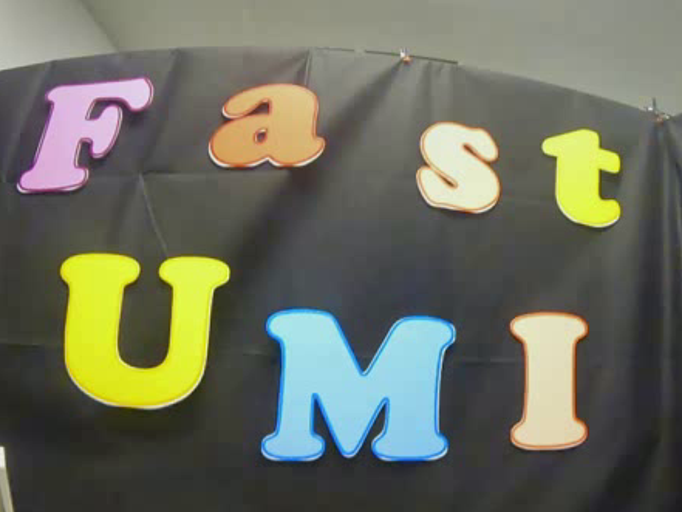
Depth-wise, the point at (504, 116) exceeds the point at (534, 432) by 7.6 inches.
Straight-line distance, the point at (180, 211) to the point at (504, 116): 29.5 inches.
From the viewpoint of this photo, the point at (173, 280) is 34.7 inches away.
The point at (180, 211) has a depth from the camera of 36.1 inches.
The actual distance between the point at (173, 280) and the point at (439, 497) is close to 27.5 inches.
